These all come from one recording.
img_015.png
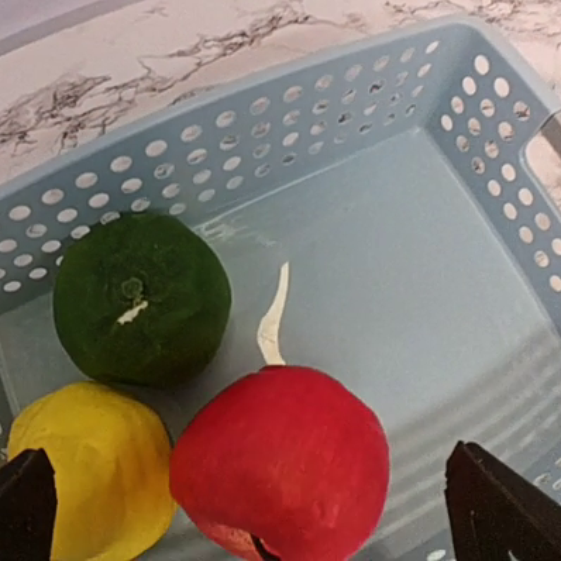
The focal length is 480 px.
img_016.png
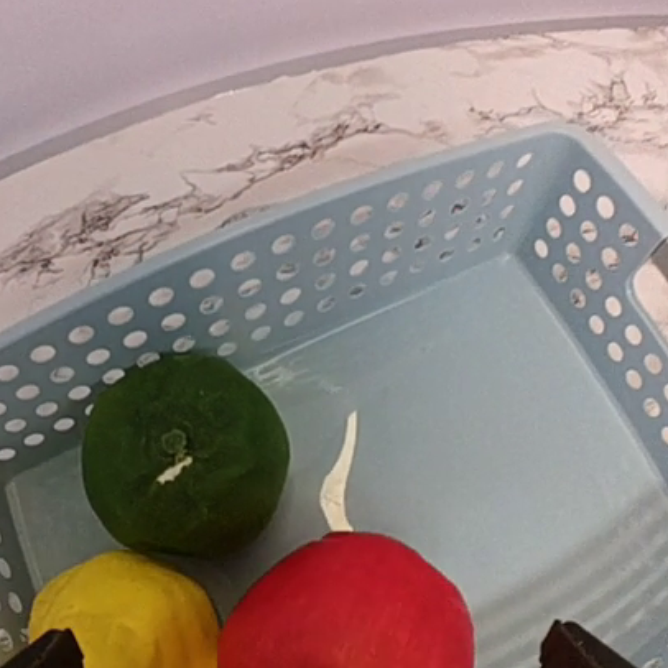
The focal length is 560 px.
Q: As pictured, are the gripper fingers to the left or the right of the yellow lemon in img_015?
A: right
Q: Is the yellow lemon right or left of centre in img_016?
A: left
